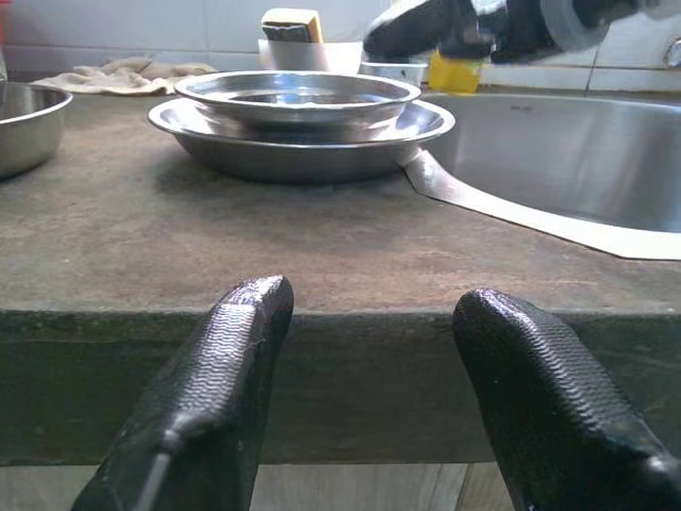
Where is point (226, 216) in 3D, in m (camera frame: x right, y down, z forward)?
(-0.055, -0.016, 0.199)

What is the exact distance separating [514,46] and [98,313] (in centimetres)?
21.3

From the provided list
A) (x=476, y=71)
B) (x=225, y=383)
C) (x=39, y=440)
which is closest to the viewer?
(x=225, y=383)

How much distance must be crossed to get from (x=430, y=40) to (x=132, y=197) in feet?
0.56

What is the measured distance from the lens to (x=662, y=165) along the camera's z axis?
0.58 meters

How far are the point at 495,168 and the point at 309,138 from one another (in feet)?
1.58

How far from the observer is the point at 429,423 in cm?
16.0

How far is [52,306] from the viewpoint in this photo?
134 mm

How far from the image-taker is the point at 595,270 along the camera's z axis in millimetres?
164

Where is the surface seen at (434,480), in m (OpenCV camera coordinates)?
(0.044, 0.115, 0.217)

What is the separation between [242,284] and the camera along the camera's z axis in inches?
3.70

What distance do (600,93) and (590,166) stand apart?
0.374ft

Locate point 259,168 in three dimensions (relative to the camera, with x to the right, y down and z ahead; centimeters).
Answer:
(-4.5, -4.3, 22.5)

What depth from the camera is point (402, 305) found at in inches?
5.52

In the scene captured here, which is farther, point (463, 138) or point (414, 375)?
point (463, 138)

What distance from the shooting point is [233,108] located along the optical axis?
206mm

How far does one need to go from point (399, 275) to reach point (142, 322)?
0.09 meters

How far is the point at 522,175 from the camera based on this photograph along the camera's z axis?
2.100 feet

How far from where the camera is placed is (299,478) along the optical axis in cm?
20.9

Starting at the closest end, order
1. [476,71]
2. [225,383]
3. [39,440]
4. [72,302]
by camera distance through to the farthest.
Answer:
[225,383]
[72,302]
[39,440]
[476,71]

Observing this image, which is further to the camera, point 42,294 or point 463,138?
point 463,138

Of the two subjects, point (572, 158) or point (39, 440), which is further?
point (572, 158)

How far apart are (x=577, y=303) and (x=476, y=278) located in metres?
0.03
